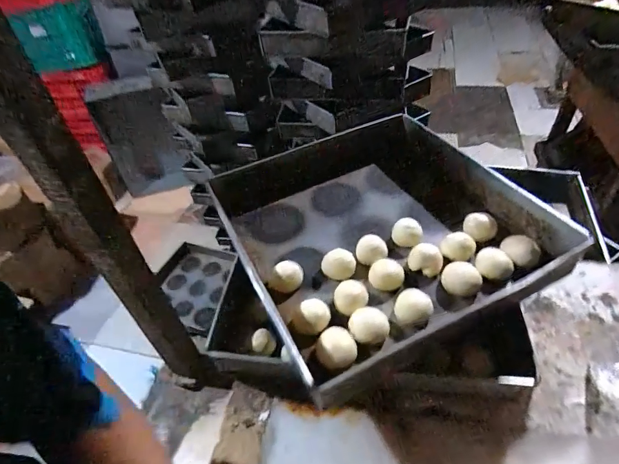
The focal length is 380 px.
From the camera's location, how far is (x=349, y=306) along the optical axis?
51.0cm

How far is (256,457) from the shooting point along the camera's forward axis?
46.9cm

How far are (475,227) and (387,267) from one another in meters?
0.17

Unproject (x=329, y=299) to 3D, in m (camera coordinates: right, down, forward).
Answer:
(0.028, 0.098, 0.544)

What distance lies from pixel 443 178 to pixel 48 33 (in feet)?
2.04

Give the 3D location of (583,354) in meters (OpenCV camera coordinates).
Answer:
(0.384, 0.172, 0.527)

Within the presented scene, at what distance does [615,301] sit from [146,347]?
60.06 inches

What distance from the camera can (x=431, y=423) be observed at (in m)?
0.47

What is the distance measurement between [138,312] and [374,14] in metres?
1.31

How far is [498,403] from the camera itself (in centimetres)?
45.2

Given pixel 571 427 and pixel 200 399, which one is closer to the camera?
pixel 571 427

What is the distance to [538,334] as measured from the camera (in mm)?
553

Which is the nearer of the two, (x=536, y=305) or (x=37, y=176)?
(x=536, y=305)

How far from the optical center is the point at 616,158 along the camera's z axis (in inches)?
55.51

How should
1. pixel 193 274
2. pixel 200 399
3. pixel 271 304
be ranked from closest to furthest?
1. pixel 271 304
2. pixel 200 399
3. pixel 193 274

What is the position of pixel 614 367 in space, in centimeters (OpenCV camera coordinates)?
(41.2, 18.3, 50.9)

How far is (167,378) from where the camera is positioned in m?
1.53

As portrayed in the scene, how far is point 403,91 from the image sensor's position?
1253 millimetres

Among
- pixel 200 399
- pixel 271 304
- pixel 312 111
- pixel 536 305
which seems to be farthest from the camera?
pixel 200 399

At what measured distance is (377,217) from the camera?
65.4 cm

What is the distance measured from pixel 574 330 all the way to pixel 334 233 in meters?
0.39

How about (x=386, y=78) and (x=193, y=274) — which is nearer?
(x=386, y=78)

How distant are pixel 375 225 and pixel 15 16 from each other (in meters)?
0.57
